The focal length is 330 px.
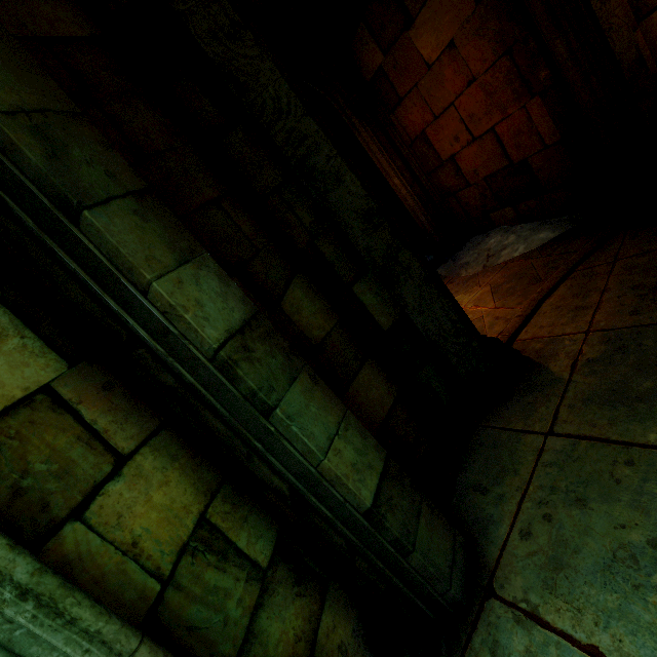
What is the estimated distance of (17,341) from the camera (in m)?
1.23

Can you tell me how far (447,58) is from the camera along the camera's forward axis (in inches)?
181

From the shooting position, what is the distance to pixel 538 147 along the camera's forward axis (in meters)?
4.48

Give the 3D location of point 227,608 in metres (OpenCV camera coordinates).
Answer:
(-0.40, 1.12, 1.31)

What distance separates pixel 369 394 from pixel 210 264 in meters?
1.57

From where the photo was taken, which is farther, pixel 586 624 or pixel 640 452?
pixel 640 452

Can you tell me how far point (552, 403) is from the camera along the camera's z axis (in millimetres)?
2549

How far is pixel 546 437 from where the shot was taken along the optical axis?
2.36m

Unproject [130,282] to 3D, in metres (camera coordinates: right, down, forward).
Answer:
(-0.79, -0.18, 1.32)

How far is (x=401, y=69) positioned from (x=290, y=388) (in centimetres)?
591

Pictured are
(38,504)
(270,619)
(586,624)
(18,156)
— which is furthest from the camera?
(586,624)

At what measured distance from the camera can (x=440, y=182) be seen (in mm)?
6309

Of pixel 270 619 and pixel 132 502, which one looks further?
pixel 270 619

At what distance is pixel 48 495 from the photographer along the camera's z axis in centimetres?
108

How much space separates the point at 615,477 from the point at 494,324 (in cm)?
238

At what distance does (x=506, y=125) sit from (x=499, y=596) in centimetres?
538

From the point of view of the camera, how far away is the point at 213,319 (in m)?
1.44

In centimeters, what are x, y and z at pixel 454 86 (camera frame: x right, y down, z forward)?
(183, -353, 479)

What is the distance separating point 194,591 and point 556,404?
2.62 m

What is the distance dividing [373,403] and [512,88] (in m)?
4.50

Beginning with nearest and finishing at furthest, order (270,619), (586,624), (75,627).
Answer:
1. (75,627)
2. (270,619)
3. (586,624)

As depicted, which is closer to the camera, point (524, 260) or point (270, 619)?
point (270, 619)

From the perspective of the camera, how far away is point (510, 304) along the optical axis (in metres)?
4.18
